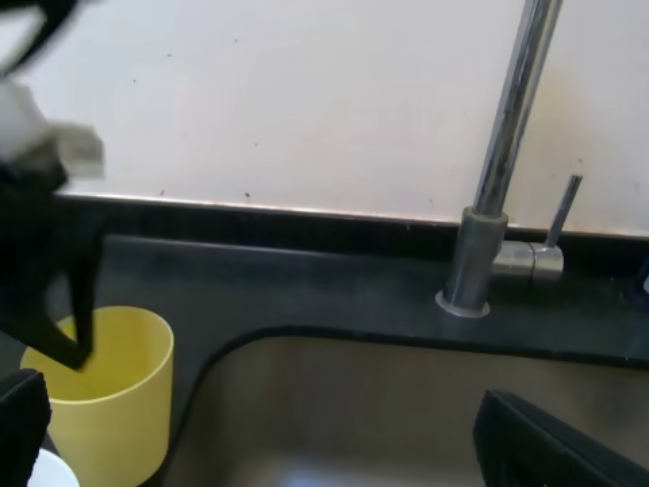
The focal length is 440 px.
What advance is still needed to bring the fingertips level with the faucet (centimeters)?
I'd say 25 cm.

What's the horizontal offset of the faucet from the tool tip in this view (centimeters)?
I'd say 18 cm to the right.

